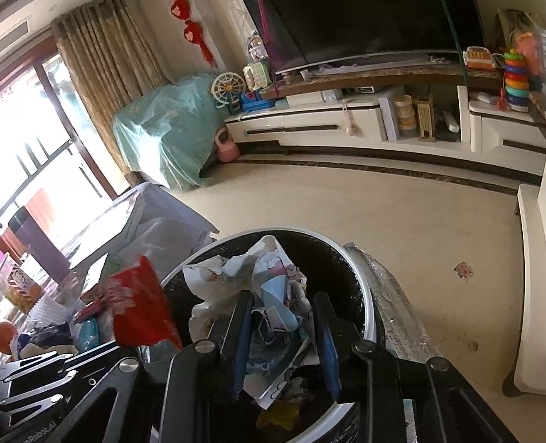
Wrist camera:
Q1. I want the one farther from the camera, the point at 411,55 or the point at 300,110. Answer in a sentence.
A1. For the point at 411,55 versus the point at 300,110, the deeper object is the point at 300,110.

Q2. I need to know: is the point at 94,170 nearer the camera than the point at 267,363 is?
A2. Nope.

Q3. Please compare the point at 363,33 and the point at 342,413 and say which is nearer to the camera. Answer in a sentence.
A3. Comparing how far the point at 363,33 and the point at 342,413 are from the camera, the nearer is the point at 342,413.

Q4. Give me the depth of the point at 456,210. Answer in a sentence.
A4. Measured from the camera, the point at 456,210 is 0.742 m away.

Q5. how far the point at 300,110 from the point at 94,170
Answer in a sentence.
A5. The real-world distance between the point at 300,110 and the point at 94,170 is approximately 2.004 m.

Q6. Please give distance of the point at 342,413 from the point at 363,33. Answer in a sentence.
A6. In the real scene, the point at 342,413 and the point at 363,33 are separated by 1.302 m, point to point.

